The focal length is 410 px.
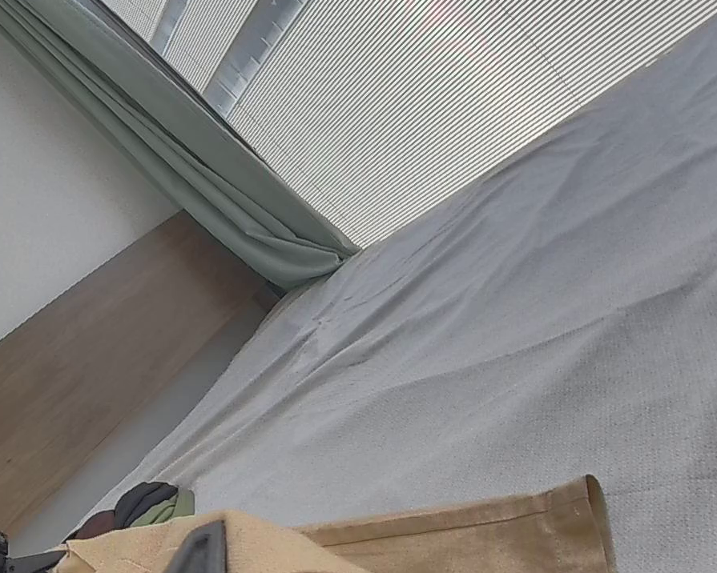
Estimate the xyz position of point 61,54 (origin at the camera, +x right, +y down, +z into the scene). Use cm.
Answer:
(-96.1, -84.2, 108.2)

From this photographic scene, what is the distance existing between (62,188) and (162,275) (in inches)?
18.00

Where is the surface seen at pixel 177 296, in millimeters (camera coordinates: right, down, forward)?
(-549, 28, 1192)

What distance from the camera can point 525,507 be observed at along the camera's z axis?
0.212 metres

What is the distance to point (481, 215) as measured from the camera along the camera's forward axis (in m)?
0.732

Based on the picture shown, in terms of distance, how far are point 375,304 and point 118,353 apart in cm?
73.4

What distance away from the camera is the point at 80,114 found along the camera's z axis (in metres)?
1.254

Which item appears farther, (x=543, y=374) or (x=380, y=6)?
(x=380, y=6)

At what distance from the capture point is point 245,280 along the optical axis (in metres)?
1.387

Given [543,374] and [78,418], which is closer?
[543,374]

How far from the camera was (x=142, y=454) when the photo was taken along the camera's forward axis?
0.938 meters

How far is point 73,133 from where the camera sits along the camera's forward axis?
1.202m

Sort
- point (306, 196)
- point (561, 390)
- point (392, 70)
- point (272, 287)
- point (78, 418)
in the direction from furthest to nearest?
point (272, 287), point (306, 196), point (392, 70), point (78, 418), point (561, 390)

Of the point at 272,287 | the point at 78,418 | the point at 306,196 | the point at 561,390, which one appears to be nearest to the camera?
the point at 561,390

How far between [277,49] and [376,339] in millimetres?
896

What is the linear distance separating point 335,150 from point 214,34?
507mm

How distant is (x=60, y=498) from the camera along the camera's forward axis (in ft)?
2.457

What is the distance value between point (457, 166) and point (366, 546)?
3.265ft

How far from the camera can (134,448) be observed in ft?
3.044

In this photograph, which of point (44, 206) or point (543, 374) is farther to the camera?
point (44, 206)

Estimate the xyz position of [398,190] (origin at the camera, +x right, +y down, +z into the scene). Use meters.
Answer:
(0.116, -0.266, 1.177)

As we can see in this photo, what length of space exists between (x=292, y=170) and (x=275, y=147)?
0.086m

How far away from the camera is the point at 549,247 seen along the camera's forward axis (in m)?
0.462
